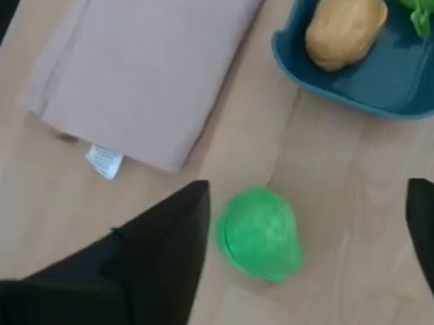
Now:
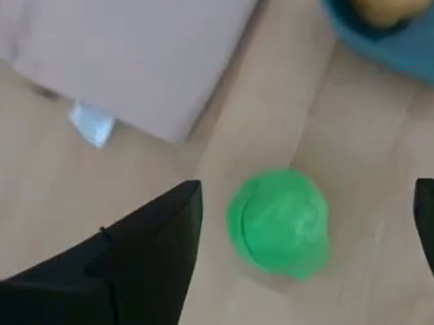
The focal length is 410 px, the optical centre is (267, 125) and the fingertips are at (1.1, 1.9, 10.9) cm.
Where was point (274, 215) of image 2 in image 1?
[249, 224]
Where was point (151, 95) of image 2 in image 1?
[151, 134]
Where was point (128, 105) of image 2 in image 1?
[132, 140]
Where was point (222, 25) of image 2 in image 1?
[205, 77]
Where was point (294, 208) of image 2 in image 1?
[264, 217]
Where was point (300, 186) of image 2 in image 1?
[269, 200]
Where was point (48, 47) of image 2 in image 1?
[70, 100]
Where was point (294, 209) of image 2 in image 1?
[264, 218]
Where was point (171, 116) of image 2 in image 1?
[166, 148]
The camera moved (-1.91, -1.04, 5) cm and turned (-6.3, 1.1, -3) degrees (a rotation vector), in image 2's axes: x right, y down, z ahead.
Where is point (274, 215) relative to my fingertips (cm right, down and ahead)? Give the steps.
Same point in image 1: (249, 224)
Lens distortion: small
Corrected for the turn = (249, 224) rotated by (6.3, -1.1, 3) degrees = (238, 176)
Shift in y = 176 - 215 = -39 px
Pixels from centre = 176 - 125 = 51 px
Depth = (focal length × move down - pixels from centre × move ahead) / shift = (410 × (-1.04) - 51 × 5) / (-39) = (-426.4 - 255) / (-39) = -681.4 / (-39) = 17.5 cm
Right of the camera = (x - centre x) × depth / focal length = (274 - 267) × 17.5 / 410 = 0.3 cm
Down from the camera = (y - centre y) × depth / focal length = (215 - 125) × 17.5 / 410 = 3.8 cm
From the fingertips = (right, down, depth) - fingertips = (0.3, 3.8, 17.5) - (1.1, 1.9, 10.9) = (-0.8, 1.9, 6.6) cm
Between the fingers? no
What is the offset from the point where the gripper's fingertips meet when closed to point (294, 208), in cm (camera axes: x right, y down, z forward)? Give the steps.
Same point in image 1: (264, 217)
Lens distortion: small
Corrected for the turn = (264, 217) rotated by (6.3, -1.1, 3) degrees = (253, 170)
Shift in x = 253 - 294 = -41 px
Pixels from centre = 253 - 267 = -14 px
Depth = (focal length × move right - pixels from centre × move ahead) / shift = (410 × (-1.91) - (-14) × 5) / (-41) = (-783.1 - (-70)) / (-41) = -713.1 / (-41) = 17.4 cm
Right of the camera = (x - centre x) × depth / focal length = (294 - 267) × 17.4 / 410 = 1.1 cm
Down from the camera = (y - centre y) × depth / focal length = (208 - 125) × 17.4 / 410 = 3.5 cm
From the fingertips = (right, down, depth) - fingertips = (1.1, 3.5, 17.4) - (1.1, 1.9, 10.9) = (0.0, 1.6, 6.5) cm
Between the fingers? no
